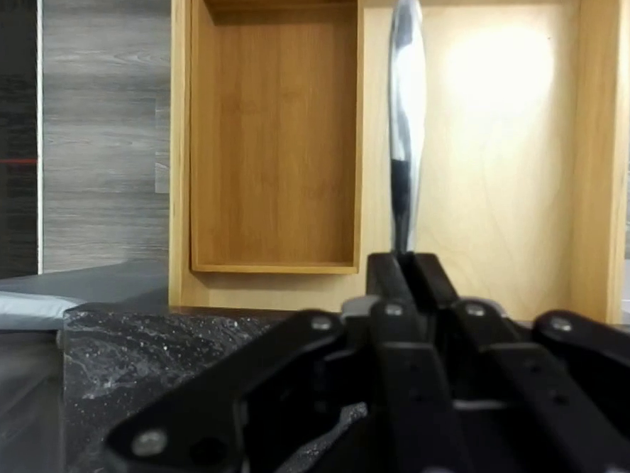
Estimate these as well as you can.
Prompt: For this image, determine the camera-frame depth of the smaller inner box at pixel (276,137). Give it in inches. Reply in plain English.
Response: It's about 20.3 in away.

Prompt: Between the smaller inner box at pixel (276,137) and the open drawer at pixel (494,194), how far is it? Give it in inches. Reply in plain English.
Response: Roughly 8.7 in.

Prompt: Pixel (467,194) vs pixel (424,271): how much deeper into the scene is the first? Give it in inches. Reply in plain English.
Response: Depth difference is 13.9 in.

